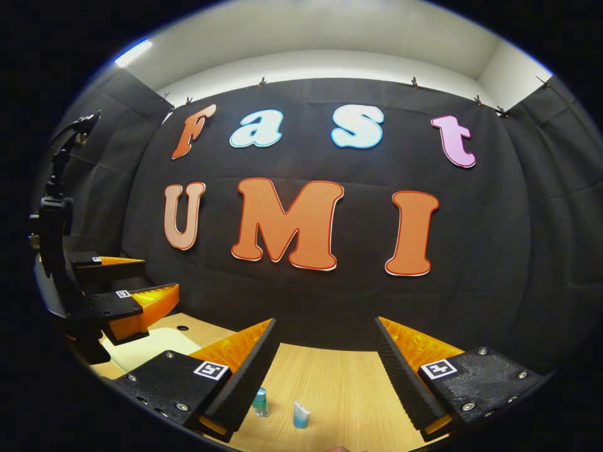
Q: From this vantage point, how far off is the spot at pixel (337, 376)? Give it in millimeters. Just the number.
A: 442
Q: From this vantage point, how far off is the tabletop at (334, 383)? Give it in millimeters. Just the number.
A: 407
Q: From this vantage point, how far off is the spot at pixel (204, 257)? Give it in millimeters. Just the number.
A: 716
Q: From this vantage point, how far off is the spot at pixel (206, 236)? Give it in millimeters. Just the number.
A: 718
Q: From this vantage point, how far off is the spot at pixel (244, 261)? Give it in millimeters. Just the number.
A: 676
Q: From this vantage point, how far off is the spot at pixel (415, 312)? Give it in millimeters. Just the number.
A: 536
